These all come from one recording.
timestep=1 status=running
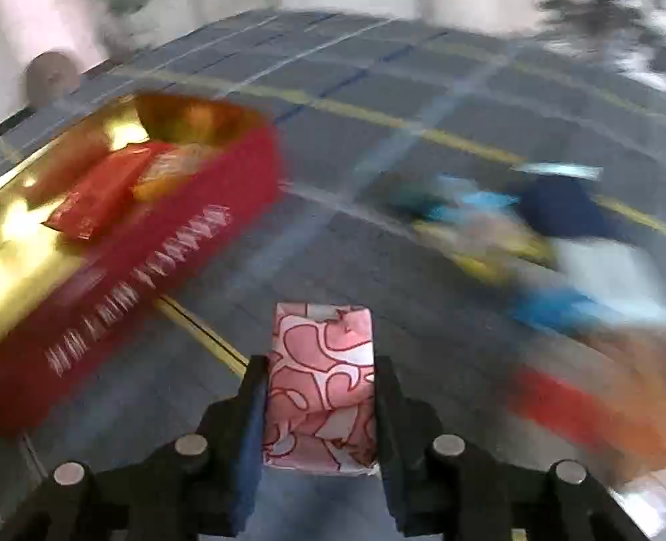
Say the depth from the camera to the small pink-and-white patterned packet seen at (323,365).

Maybe 0.108 m.

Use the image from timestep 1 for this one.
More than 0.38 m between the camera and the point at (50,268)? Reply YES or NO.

NO

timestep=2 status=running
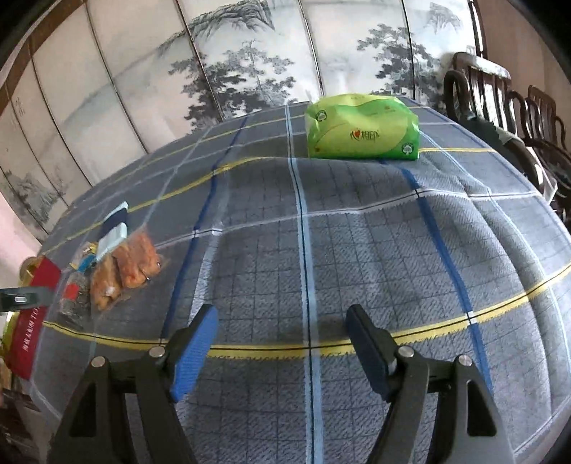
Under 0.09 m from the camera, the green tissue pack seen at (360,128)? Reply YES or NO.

NO

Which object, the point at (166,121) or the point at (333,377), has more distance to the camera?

My answer is the point at (166,121).

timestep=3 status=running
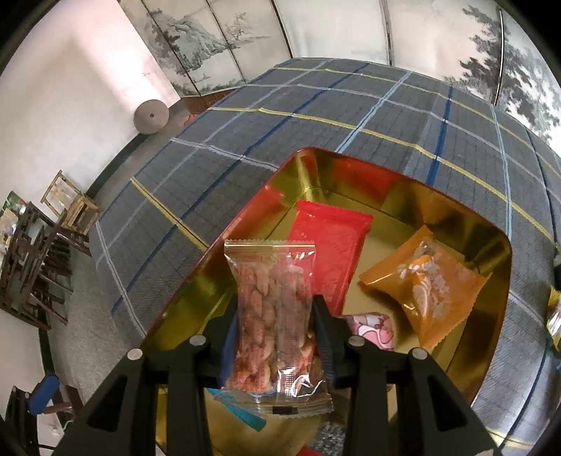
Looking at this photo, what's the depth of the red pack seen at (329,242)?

The red pack seen at (329,242) sits about 0.150 m away.

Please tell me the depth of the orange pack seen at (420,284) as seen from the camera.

I'd estimate 0.103 m.

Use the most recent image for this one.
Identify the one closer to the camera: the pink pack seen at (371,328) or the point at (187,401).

It looks like the point at (187,401) is nearer.

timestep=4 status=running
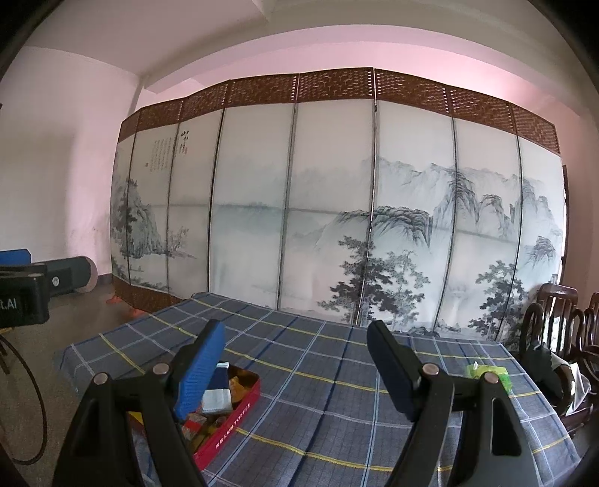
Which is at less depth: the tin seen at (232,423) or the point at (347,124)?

The tin seen at (232,423) is closer.

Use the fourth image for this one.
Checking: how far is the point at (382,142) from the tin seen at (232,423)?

approx 1.321 m

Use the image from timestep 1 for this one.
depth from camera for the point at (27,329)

I'd estimate 0.139 m.

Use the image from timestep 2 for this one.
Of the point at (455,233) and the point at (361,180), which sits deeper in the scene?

The point at (361,180), I'd say.

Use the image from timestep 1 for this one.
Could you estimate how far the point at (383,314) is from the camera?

It's roughly 0.186 m from the lens.

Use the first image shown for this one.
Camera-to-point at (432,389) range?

Estimated at 0.158 m.

